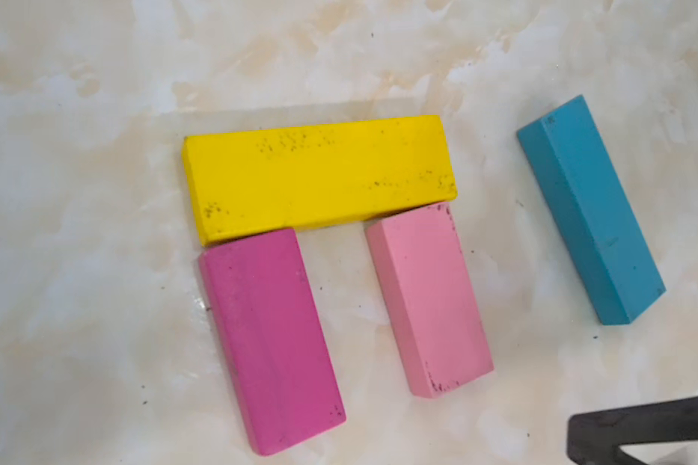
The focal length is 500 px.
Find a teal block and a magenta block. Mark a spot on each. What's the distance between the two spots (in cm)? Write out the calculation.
Teal block: at (589, 208), depth ≈ 20.6 cm
Magenta block: at (271, 340), depth ≈ 14.9 cm
Offset in the image plane ≈ 12.9 cm
Depth offset = 20.6 - 14.9 = 5.7 cm
Total distance = √(offset in the image plane² + depth offset²) = √(12.9² + 5.7²) = 14.1 cm
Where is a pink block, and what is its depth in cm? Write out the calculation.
Pixel: (426, 297)
Edges: (405, 212), (455, 388)
Apparent span = √((455 - 405)² + (388 - 212)²) = 183 px
True span ≈ 5.9 cm
Depth = focal length × true span / apparent span = 500 × 5.9 / 183 = 16.1 cm
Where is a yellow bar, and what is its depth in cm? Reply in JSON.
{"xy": [318, 177], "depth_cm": 15.9}
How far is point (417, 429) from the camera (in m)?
0.182
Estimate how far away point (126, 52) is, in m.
0.154
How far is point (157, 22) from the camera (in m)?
0.158
